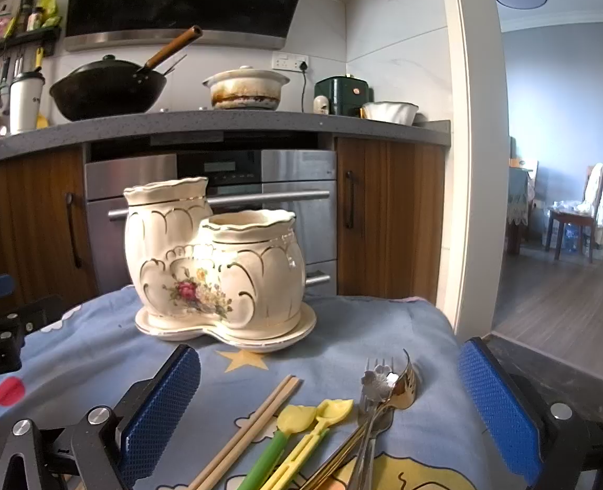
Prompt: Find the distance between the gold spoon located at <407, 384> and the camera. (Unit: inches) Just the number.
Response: 7.9

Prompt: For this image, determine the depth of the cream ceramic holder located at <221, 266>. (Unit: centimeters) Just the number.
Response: 24.4

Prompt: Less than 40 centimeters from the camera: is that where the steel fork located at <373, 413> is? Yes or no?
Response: Yes.

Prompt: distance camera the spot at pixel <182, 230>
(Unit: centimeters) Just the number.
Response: 26.0

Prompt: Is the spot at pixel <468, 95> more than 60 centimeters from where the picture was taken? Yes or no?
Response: Yes.

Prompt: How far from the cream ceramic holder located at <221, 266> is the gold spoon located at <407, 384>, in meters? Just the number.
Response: 0.162

